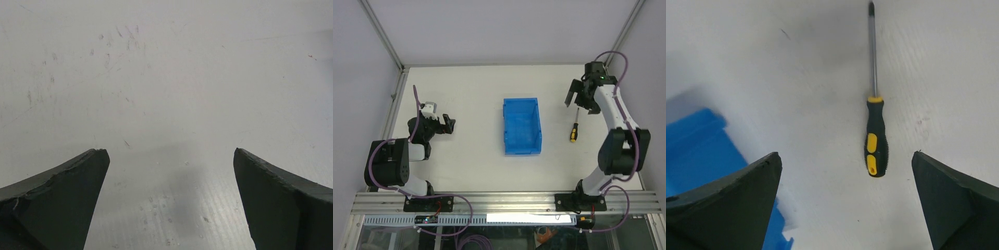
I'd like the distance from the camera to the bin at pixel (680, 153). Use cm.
22.6
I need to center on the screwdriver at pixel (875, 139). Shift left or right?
right
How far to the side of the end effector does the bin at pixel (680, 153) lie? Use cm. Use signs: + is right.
-17.1
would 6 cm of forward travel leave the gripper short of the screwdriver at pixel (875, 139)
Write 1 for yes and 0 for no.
1
